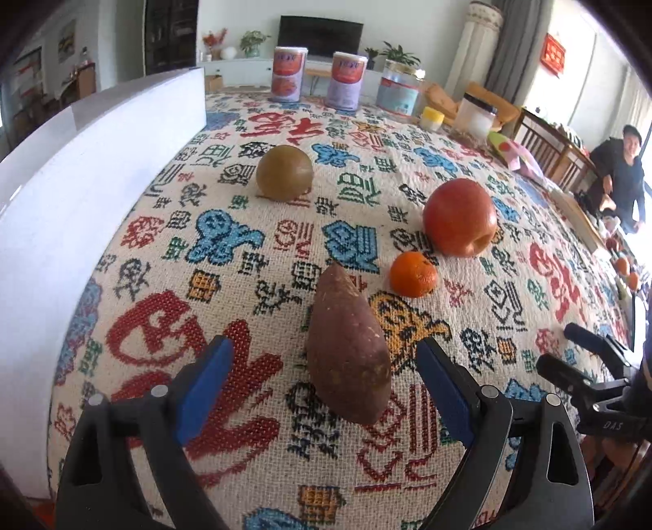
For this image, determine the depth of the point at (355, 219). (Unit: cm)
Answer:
21.3 cm
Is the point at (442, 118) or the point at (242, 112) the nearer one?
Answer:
The point at (242, 112)
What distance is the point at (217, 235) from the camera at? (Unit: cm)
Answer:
18.1 cm
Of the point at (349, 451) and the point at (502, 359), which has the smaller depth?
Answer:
The point at (349, 451)
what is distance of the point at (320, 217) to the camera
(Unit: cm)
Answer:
20.8 cm
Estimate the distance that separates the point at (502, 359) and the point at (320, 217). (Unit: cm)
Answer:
18.8 cm
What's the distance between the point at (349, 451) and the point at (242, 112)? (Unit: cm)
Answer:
46.7 cm
